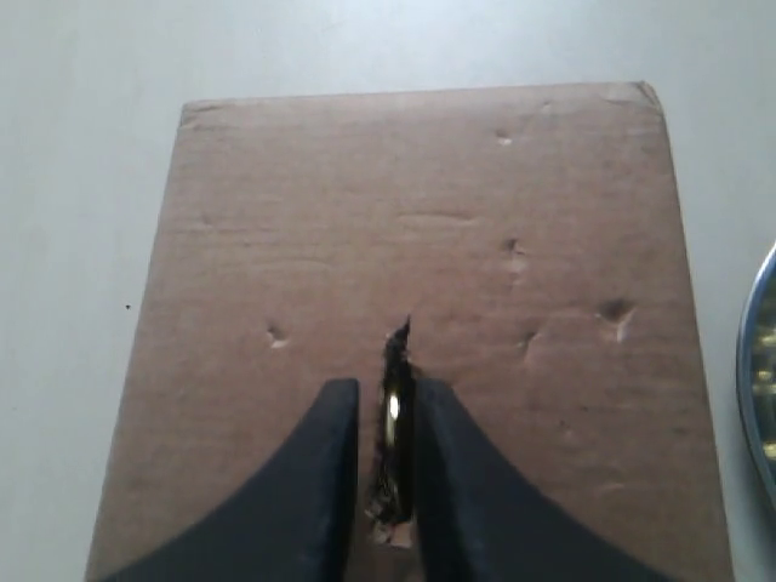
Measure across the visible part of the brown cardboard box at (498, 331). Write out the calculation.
Physical span ≈ 13.0 cm
Edges: (137, 329), (696, 333)
Span in the image = sqrt((696 - 137)^2 + (333 - 329)^2) = 559 px
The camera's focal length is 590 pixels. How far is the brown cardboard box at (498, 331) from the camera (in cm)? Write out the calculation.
Depth = focal length * physical span / span in the image = 590 * 13.0 / 559 = 13.7 cm
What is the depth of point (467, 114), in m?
0.16
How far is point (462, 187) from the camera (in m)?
0.15
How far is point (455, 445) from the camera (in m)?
0.09
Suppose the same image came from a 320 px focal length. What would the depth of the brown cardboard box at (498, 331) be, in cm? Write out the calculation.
Depth = focal length * physical span / span in the image = 320 * 13.0 / 559 = 7.4 cm
